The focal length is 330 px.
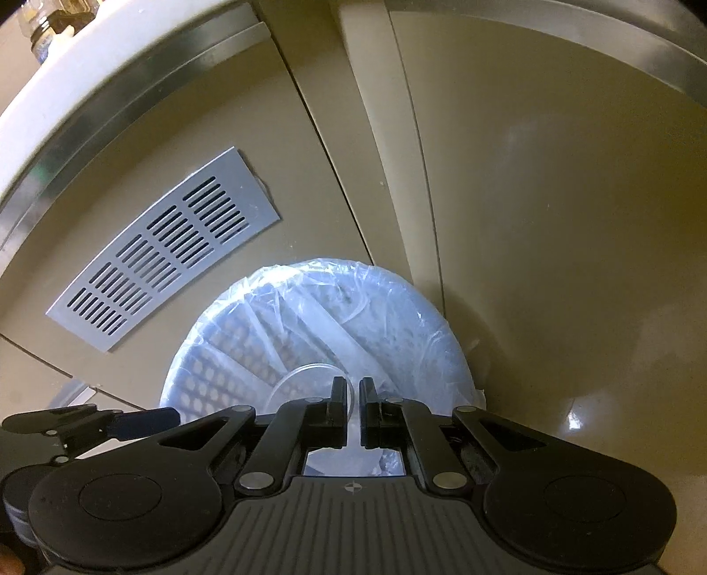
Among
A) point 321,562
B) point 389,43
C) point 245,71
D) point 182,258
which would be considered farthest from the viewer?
point 182,258

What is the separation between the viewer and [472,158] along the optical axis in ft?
0.536

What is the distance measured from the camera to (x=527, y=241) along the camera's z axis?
161mm

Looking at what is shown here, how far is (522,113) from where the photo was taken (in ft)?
0.350

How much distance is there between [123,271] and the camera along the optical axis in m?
0.238

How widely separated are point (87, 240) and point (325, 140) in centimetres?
21.5

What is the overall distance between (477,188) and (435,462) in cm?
16.6

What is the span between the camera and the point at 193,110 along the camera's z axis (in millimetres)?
182

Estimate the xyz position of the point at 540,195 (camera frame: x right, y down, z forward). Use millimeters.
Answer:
(89, -51, 130)

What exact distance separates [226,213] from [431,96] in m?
0.184

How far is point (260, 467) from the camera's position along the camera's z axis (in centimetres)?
6.1

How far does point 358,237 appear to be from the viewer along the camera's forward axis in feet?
1.142

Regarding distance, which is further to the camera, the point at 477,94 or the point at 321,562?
the point at 477,94

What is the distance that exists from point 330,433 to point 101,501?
2.58 inches

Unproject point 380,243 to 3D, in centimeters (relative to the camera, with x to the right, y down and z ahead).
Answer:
(3.4, -7.1, 36.9)

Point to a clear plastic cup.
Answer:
[301,381]

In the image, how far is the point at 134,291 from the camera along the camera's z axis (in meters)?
0.256

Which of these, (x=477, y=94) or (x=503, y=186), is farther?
(x=503, y=186)
